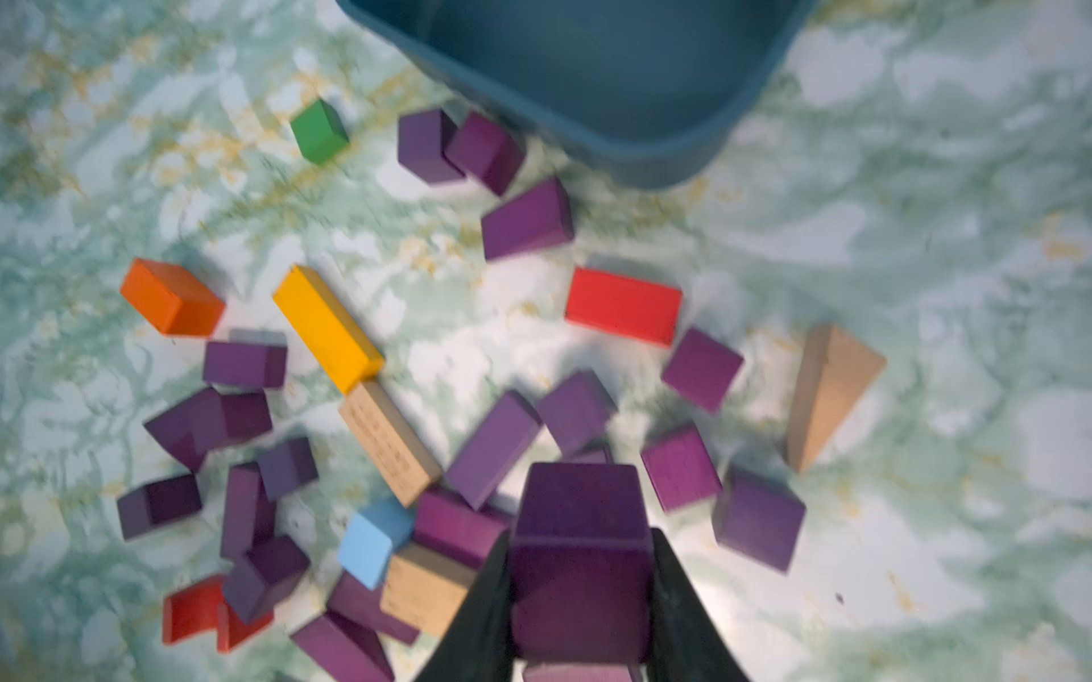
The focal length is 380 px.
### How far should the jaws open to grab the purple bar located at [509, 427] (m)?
Around 0.029 metres

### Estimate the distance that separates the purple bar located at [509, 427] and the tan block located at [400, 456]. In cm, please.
Around 7.2 centimetres

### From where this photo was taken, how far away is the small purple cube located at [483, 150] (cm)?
Around 21.4 centimetres

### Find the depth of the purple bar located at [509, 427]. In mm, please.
Around 214 millimetres

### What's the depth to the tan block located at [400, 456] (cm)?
Around 22.7 centimetres

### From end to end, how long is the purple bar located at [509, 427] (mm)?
Around 63 millimetres

